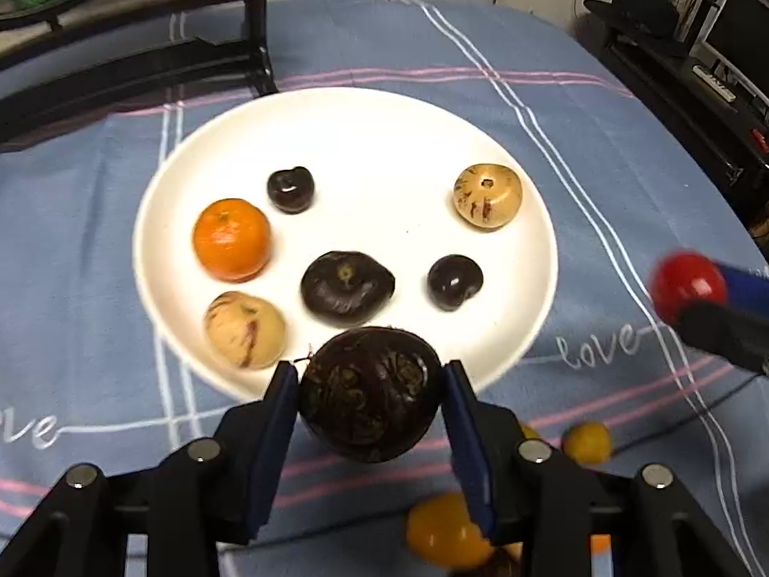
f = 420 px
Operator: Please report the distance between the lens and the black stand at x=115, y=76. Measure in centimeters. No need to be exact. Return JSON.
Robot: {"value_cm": 29}
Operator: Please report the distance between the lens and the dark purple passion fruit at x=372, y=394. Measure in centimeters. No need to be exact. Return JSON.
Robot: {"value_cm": 11}
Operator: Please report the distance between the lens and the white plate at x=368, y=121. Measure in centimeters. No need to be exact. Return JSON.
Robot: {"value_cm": 32}
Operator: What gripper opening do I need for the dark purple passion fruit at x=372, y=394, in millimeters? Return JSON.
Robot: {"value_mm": 40}
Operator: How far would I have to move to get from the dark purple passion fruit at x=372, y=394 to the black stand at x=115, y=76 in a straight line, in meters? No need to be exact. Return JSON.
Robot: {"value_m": 0.34}
